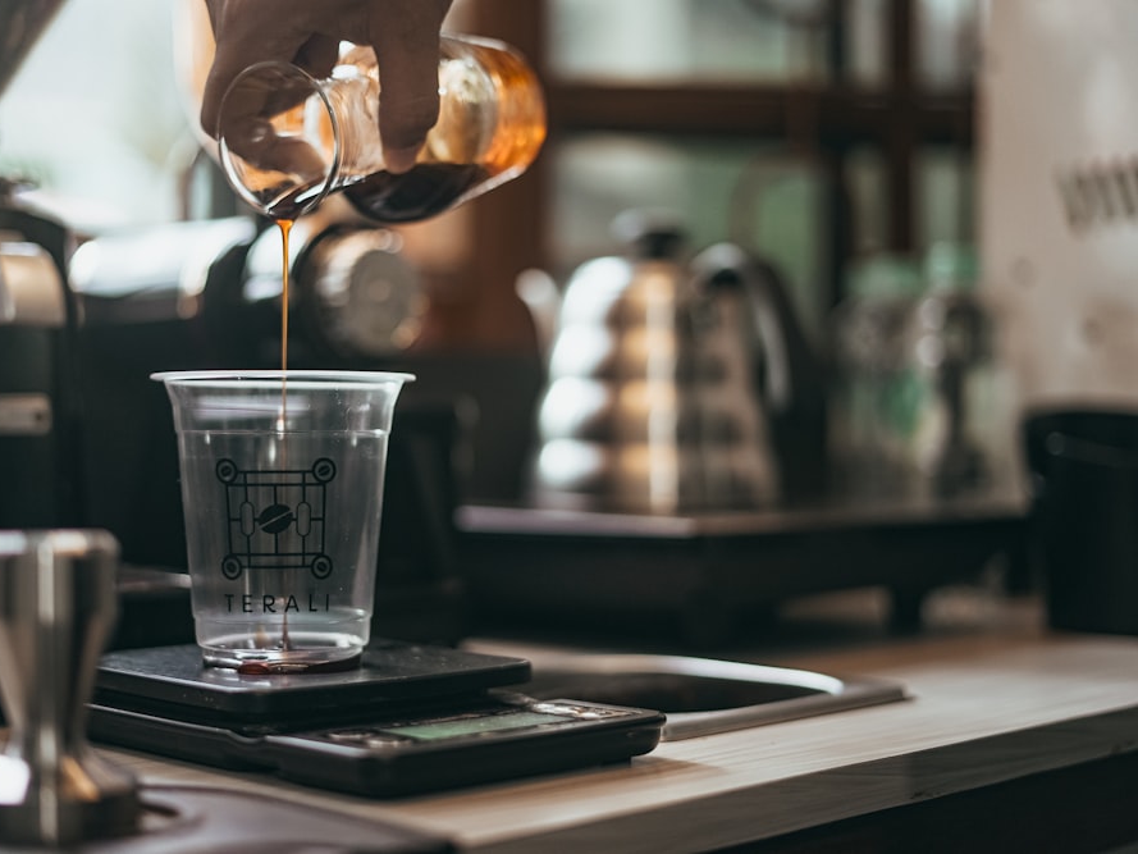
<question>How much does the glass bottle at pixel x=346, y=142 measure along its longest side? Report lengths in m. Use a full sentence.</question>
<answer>Along its longest axis, the glass bottle at pixel x=346, y=142 measures 0.123 m.</answer>
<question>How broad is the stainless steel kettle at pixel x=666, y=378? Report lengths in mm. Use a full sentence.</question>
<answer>The stainless steel kettle at pixel x=666, y=378 is roughly 146 mm across.</answer>
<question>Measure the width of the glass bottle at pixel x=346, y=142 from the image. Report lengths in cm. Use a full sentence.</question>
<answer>The span of the glass bottle at pixel x=346, y=142 from edge to edge is 6.5 cm.</answer>
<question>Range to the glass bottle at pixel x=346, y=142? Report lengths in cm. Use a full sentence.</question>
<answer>From where the picture was taken, the glass bottle at pixel x=346, y=142 is about 98.0 cm away.</answer>
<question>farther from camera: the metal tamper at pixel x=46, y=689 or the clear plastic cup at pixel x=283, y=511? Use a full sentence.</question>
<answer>Of the metal tamper at pixel x=46, y=689 and the clear plastic cup at pixel x=283, y=511, the more distant from the viewpoint is the clear plastic cup.</answer>
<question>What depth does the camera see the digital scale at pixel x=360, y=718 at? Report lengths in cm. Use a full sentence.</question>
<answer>The estimated depth of the digital scale at pixel x=360, y=718 from the camera is 91.2 cm.</answer>
